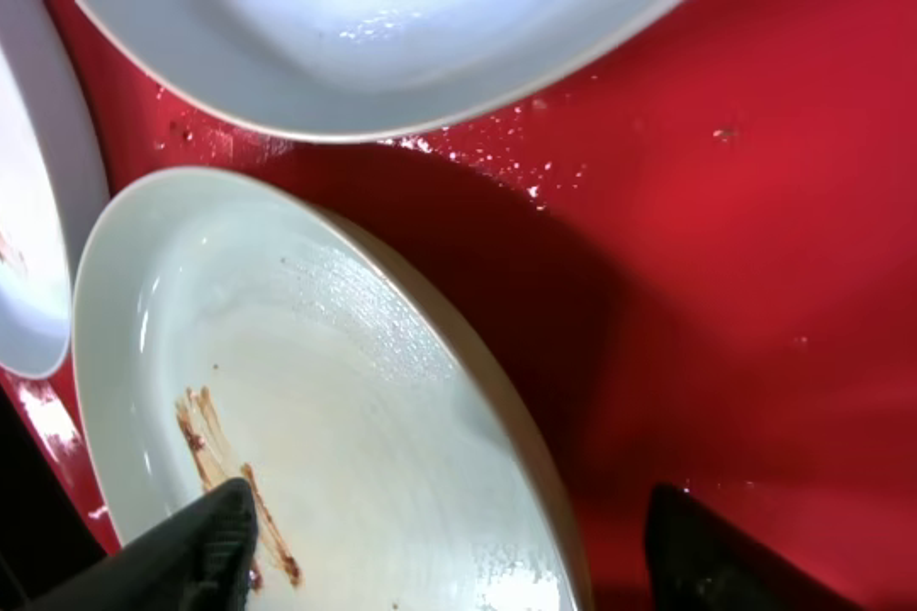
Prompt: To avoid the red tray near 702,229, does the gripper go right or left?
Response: left

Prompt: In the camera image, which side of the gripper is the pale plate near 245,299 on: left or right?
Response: left

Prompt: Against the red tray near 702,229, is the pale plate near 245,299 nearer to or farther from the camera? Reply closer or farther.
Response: farther

